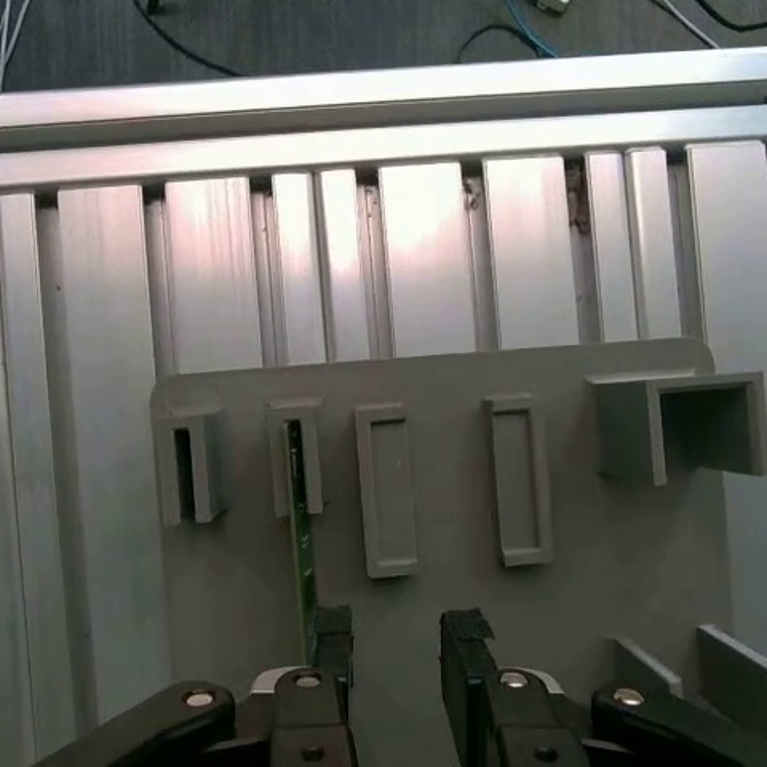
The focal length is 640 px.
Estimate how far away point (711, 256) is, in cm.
24.2
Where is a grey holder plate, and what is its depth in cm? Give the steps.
Pixel: (603, 558)
Edge pixels: (168, 581), (724, 540)
Apparent span = sqrt((724 - 168)^2 + (581 - 540)^2) = 558 px
True span ≈ 20.4 cm
Distance = focal length * true span / apparent span = 640 * 20.4 / 558 = 23.4 cm
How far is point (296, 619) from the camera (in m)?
0.225
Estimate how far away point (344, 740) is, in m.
0.095
